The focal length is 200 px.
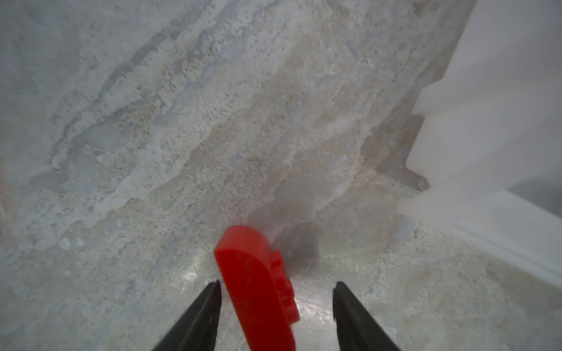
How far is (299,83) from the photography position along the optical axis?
0.356ft

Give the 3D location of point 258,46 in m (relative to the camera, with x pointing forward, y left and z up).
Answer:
(0.106, 0.010, 0.067)

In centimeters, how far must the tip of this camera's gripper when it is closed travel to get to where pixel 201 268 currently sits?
4.6

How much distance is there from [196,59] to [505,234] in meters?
0.158

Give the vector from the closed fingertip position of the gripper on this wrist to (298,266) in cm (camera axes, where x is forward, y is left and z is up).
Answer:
(2.1, -1.3, 0.3)

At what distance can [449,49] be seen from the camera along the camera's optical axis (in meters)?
0.112

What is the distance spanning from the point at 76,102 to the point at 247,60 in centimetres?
9.1

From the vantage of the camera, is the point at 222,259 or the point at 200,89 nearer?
the point at 222,259

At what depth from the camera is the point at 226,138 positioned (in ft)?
0.356

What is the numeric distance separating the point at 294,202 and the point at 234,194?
0.112 feet

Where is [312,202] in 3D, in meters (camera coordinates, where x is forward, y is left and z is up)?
(0.113, -0.021, -0.012)

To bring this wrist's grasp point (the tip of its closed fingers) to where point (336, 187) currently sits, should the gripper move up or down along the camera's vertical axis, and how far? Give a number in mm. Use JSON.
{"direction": "up", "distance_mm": 47}

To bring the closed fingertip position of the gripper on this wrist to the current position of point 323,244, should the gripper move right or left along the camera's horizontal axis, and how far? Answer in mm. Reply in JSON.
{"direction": "right", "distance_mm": 28}

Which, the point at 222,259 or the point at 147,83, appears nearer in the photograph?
the point at 222,259

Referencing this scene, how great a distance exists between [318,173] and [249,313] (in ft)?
0.239

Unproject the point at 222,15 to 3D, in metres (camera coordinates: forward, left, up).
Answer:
(0.104, 0.029, 0.081)

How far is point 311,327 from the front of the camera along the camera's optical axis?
4.67 inches

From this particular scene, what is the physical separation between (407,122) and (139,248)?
16.5 cm

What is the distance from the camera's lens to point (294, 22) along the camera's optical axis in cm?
10.6

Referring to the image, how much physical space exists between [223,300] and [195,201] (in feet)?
0.185

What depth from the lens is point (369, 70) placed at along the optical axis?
0.110 metres

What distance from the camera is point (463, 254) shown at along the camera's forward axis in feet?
0.397

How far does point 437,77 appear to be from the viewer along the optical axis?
11.2cm

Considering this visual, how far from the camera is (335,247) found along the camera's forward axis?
0.381ft
